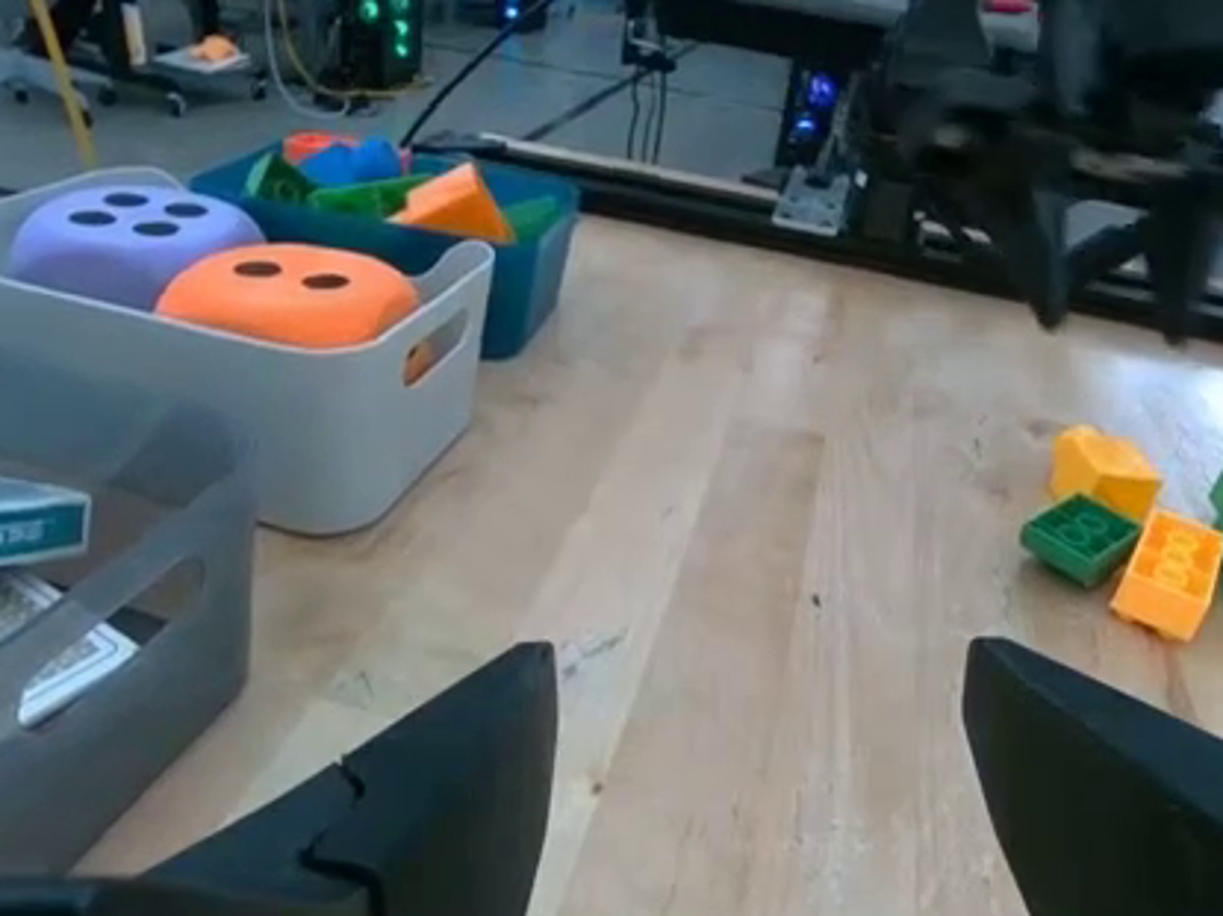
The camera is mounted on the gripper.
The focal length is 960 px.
the blue bin camera distance: 0.489 m
the green brick near x=1077, y=537 depth: 0.410 m
the green brick near x=1077, y=537 grip opening: 0.038 m
line length the blue bin near x=531, y=260 to the green brick near x=1077, y=537: 0.293 m
